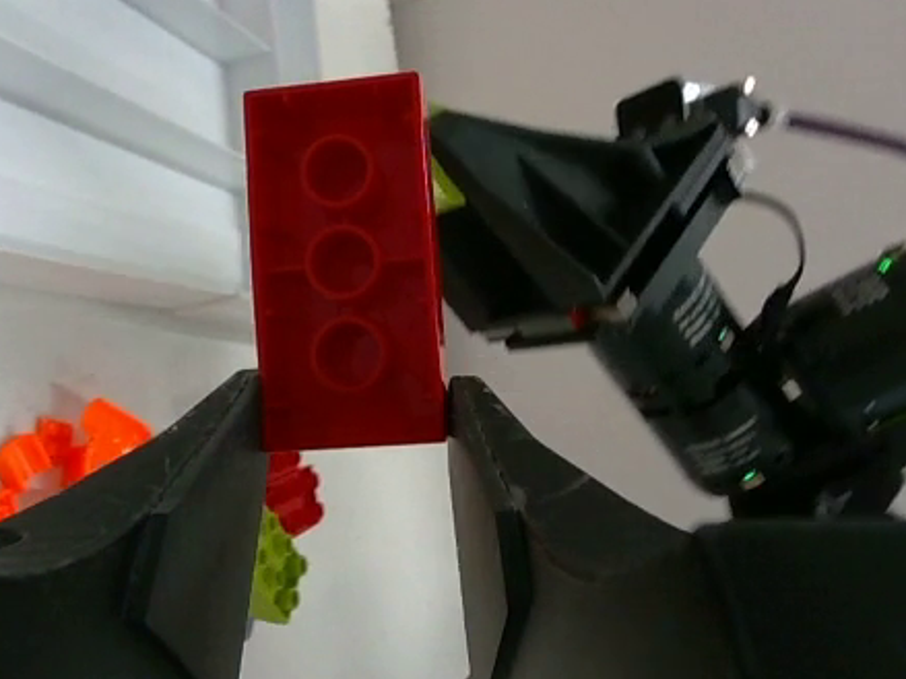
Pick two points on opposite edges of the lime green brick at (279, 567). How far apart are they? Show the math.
True size: about 3.8 cm
Endpoints: (272, 622), (285, 532)
Apparent size = sqrt((285 - 272)^2 + (622 - 532)^2) = 91 px
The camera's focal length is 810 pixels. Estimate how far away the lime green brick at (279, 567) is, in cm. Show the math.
Distance = focal length * true size / apparent size = 810 * 3.8 / 91 = 33.8 cm
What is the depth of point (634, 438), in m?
0.78
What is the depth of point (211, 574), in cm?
9.6
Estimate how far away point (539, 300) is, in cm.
29.7
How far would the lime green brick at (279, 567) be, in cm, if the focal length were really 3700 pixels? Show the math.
Distance = focal length * true size / apparent size = 3700 * 3.8 / 91 = 154.5 cm
